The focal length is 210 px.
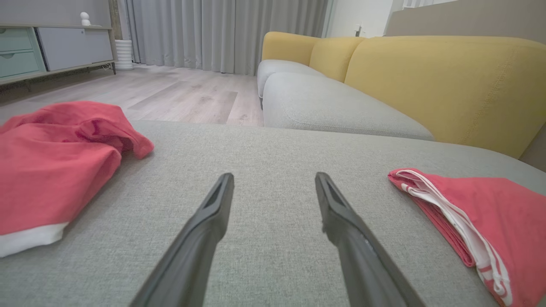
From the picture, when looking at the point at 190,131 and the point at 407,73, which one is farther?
the point at 407,73

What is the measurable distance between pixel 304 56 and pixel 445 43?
2081 millimetres

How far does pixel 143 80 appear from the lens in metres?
2.334

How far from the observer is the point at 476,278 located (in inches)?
7.35

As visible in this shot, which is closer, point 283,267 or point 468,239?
point 283,267

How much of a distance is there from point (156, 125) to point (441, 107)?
37.01 inches

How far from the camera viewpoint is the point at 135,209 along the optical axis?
0.686ft

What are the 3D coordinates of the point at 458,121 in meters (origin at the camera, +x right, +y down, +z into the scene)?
(0.642, -0.146, 0.696)

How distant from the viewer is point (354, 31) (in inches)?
88.33

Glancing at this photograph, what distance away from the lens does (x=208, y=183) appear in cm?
25.2

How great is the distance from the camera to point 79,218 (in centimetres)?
19.3

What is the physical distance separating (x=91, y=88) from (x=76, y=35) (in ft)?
1.569

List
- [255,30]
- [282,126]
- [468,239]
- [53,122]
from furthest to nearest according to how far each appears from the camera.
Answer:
[255,30] → [282,126] → [53,122] → [468,239]

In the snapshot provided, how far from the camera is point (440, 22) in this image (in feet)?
3.759

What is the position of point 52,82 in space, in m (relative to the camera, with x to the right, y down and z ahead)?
(-2.121, -0.786, 1.888)

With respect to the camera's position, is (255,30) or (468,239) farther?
(255,30)

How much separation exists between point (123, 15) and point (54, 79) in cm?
152.0

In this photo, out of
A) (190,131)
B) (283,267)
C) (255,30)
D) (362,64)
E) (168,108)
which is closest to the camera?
(283,267)

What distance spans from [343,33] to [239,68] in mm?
1748

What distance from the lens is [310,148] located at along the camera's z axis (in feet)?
1.211

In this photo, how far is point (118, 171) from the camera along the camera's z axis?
0.259 metres

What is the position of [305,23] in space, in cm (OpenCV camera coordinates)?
(52.7, -224.1, 328.7)

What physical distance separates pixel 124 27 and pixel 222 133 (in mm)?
3737
